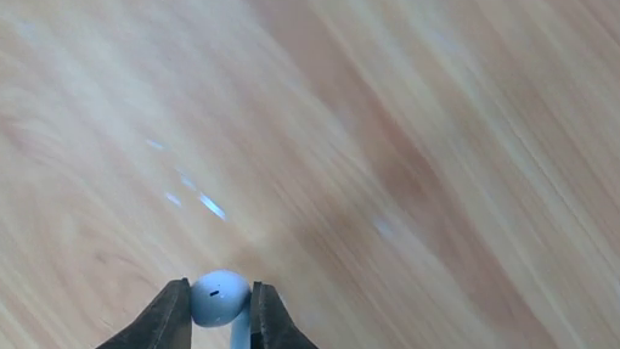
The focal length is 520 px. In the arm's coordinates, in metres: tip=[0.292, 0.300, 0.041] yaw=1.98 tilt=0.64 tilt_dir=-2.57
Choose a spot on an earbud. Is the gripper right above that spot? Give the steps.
Earbud: at (219, 292)
Where the gripper would land: (226, 266)
Offset right in the image ≈ 0.004 m
Offset up in the image ≈ 0.007 m (as if seen from straight overhead; perspective puts the point's pixel below the landing spot)
Image right, in the arm's axes = (cos(yaw), sin(yaw)) = (cos(1.98), sin(1.98)) = (-0.398, 0.917)
Image up, in the arm's axes = (-sin(yaw), cos(yaw)) = (-0.917, -0.398)
Move = offset right * image right + offset up * image up = 0.004 * (-0.398, 0.917) + 0.007 * (-0.917, -0.398) = (-0.008, 0.001) m
Goal = tip + move = (0.292, 0.300) + (-0.008, 0.001) = (0.284, 0.301) m
Distance to move = sqrt((-0.008)^2 + 0.001^2) = 0.008 m
Lined up (within 0.02 m)? 0.008 < 0.02, so yes
